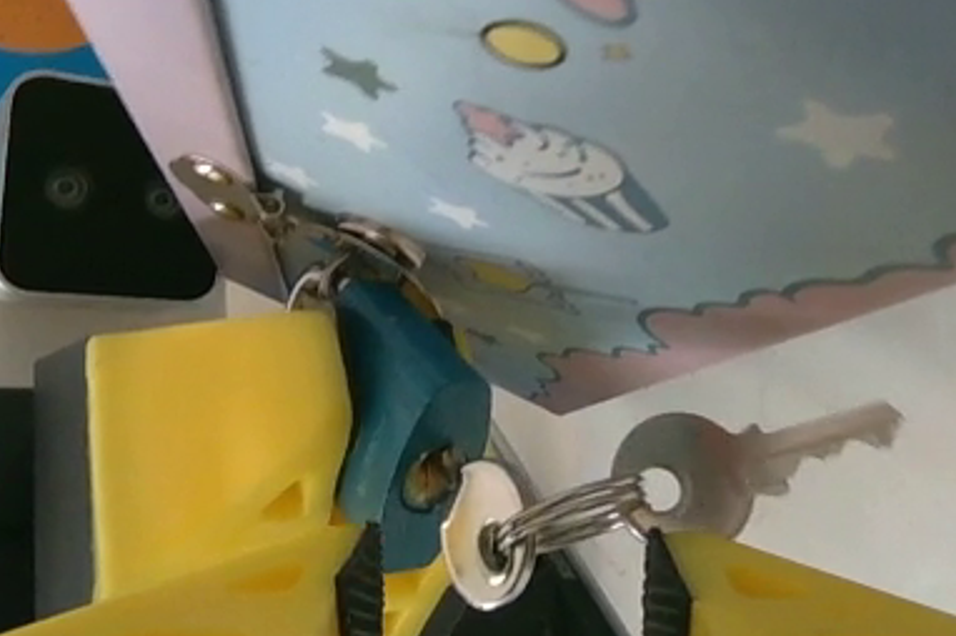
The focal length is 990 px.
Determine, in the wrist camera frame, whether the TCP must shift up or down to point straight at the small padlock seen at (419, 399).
up
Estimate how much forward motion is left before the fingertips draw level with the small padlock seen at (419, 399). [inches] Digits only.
0.5
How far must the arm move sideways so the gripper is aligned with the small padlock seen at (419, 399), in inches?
0.4 to the left
